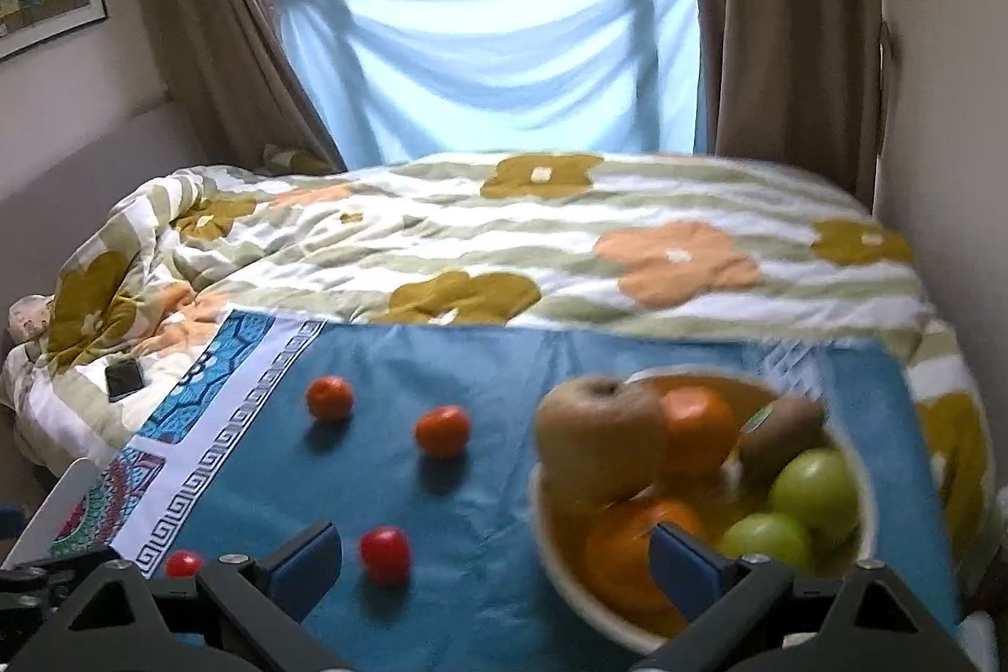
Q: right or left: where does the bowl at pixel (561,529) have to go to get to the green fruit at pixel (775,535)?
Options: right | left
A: right
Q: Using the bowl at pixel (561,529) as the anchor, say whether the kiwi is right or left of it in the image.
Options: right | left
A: right
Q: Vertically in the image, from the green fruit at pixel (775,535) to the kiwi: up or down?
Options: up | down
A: up
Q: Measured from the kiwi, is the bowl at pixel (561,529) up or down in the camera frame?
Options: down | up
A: down
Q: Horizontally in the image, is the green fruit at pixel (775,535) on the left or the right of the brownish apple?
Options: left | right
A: right
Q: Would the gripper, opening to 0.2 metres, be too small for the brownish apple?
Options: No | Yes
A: No
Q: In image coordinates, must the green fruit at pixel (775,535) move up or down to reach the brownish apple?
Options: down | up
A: up
